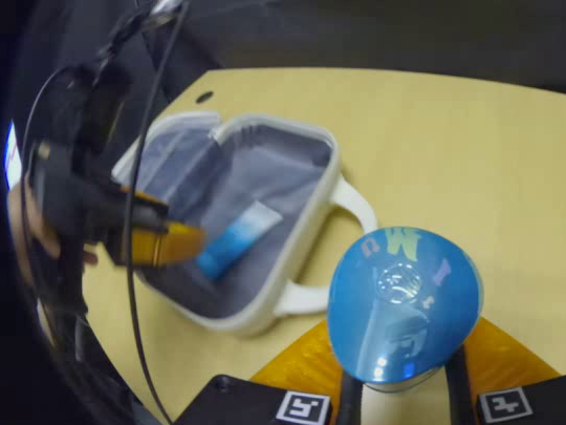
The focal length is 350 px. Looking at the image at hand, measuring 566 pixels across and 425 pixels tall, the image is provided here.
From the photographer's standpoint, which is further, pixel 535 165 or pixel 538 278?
pixel 535 165

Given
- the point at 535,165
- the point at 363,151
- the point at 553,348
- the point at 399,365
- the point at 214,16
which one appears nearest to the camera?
the point at 399,365

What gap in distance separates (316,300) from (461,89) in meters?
0.48

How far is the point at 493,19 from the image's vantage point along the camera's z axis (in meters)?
0.43

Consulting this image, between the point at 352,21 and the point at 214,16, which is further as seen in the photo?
the point at 214,16

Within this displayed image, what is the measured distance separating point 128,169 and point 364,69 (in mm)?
500

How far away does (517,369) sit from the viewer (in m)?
0.07

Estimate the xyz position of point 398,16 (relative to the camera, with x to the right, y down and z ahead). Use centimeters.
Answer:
(18.9, -41.9, 52.3)

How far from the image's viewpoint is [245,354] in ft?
1.11

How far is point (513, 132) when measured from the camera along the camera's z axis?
409mm

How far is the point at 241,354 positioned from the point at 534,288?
316 mm

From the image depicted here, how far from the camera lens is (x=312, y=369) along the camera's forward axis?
0.10 meters

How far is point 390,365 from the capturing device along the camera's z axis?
3.09 inches

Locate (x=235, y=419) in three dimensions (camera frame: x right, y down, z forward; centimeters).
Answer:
(-1.7, 5.7, 7.1)

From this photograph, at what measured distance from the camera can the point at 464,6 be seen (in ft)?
1.43

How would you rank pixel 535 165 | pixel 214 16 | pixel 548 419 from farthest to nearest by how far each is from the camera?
1. pixel 214 16
2. pixel 535 165
3. pixel 548 419

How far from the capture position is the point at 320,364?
9.8 centimetres

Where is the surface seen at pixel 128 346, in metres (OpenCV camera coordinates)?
(-0.225, 0.199, 0.395)

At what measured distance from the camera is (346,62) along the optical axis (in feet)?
2.24

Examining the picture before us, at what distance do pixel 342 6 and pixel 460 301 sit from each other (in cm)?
68.1

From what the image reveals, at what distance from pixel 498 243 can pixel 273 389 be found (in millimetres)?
333

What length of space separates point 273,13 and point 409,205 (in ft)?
1.91

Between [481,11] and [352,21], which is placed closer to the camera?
[481,11]
